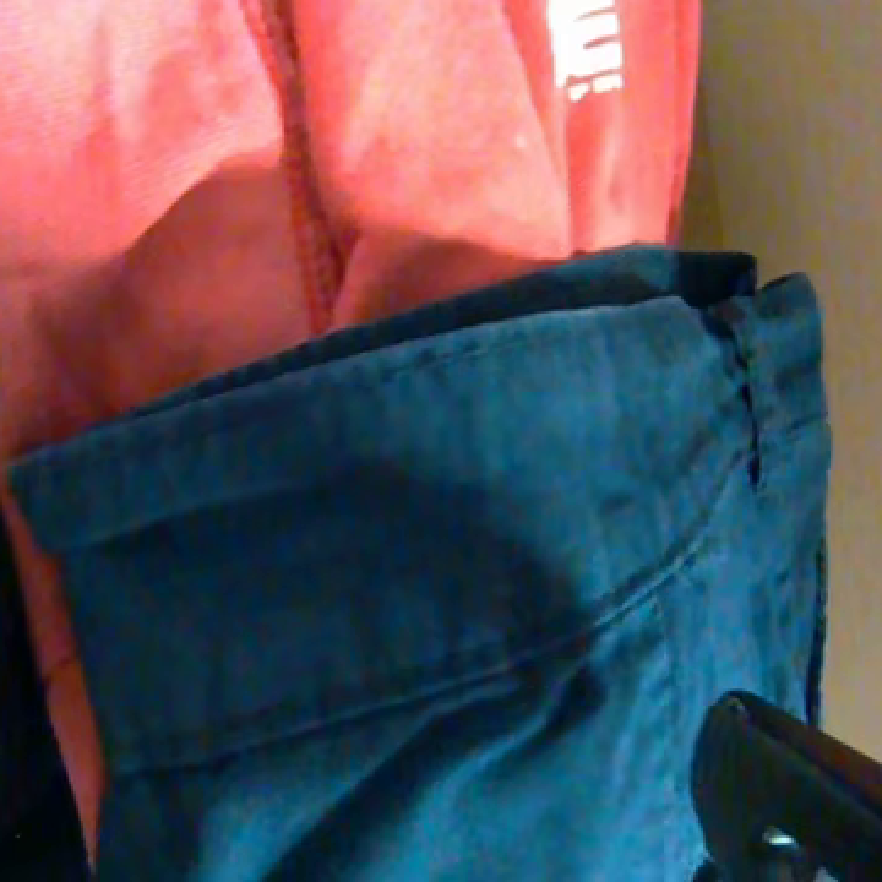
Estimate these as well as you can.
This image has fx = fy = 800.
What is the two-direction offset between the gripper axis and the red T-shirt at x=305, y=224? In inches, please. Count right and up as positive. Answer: -0.2, 2.1
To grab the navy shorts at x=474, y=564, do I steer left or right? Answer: right
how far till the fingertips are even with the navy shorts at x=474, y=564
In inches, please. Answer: 0.4
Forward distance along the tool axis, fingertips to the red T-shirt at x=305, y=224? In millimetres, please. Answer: 40
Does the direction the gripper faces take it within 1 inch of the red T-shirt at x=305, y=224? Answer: No
